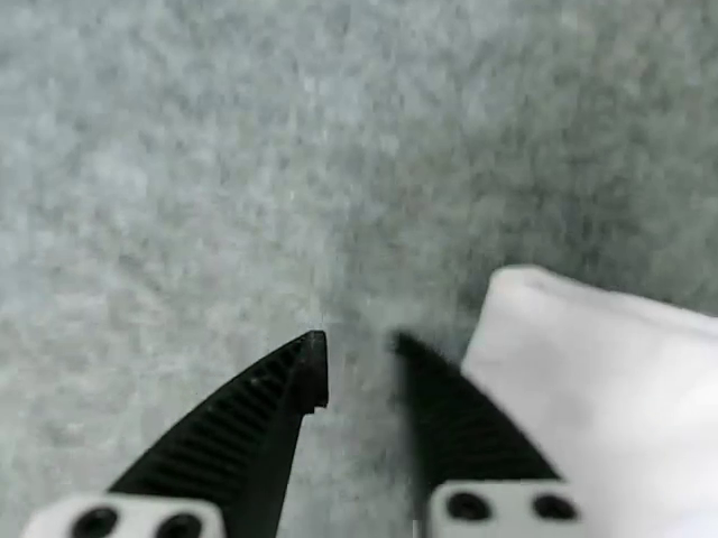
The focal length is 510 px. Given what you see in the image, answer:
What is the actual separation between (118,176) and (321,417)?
8.6 cm

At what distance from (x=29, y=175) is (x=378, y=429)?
0.112 meters

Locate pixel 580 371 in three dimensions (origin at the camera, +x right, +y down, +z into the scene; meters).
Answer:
(0.062, 0.028, 0.134)

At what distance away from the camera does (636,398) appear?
137 millimetres

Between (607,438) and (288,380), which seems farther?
(607,438)

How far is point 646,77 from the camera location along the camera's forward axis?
0.102 meters

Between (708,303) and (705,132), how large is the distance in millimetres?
45

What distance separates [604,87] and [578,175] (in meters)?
0.018

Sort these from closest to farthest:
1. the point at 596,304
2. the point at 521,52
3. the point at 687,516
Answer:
the point at 521,52
the point at 596,304
the point at 687,516

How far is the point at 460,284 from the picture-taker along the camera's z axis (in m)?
0.127

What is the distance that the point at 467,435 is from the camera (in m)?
0.092

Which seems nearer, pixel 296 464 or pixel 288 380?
pixel 288 380

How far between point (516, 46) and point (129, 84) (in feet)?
0.256

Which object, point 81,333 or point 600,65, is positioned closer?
point 600,65

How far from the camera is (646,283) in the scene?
4.93 inches

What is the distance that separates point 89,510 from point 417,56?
0.096 meters

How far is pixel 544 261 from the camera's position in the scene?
12.3 centimetres

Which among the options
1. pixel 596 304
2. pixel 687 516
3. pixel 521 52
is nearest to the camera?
pixel 521 52

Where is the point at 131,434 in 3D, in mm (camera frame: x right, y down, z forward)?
(-65, 52, 156)

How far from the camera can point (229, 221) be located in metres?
0.120

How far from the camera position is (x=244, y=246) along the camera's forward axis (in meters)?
0.123

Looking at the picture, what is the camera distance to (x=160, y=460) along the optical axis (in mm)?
86

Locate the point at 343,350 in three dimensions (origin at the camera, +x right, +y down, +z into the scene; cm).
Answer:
(0.0, 2.3, 13.7)
